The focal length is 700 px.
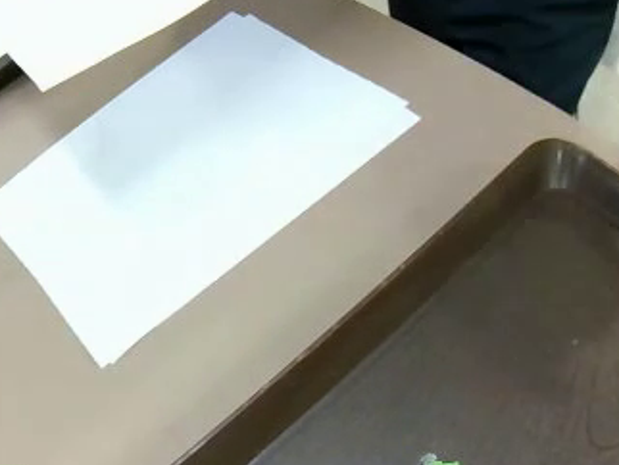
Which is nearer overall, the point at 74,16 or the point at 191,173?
the point at 74,16

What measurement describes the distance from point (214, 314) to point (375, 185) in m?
0.15

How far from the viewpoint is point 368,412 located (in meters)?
0.39

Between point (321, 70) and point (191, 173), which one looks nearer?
point (191, 173)

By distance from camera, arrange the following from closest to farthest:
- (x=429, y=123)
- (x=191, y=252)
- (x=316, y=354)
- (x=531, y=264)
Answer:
1. (x=316, y=354)
2. (x=531, y=264)
3. (x=191, y=252)
4. (x=429, y=123)

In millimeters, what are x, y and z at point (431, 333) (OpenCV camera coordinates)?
(75, 60, 414)

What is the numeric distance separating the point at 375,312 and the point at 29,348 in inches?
9.36

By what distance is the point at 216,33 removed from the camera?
2.029 ft

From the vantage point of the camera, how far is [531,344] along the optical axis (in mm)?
400

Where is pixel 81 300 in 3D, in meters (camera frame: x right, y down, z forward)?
(-0.159, 0.047, 0.465)

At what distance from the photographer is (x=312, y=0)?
630mm

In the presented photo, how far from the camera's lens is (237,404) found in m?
0.41

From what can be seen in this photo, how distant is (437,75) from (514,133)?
3.35 inches

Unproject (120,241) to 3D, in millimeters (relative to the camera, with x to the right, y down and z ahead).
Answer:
(-138, 6, 492)

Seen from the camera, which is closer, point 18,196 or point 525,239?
point 525,239

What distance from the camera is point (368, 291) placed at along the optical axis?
442 mm

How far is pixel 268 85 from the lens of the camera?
0.57 m

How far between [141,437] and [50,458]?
6.2 cm

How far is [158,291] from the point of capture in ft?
1.52

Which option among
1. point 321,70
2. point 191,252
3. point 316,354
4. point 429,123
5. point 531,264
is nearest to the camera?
point 316,354

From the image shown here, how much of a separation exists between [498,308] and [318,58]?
27.4 centimetres

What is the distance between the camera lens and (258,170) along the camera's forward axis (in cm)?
51.3

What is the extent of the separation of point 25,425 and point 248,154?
256mm
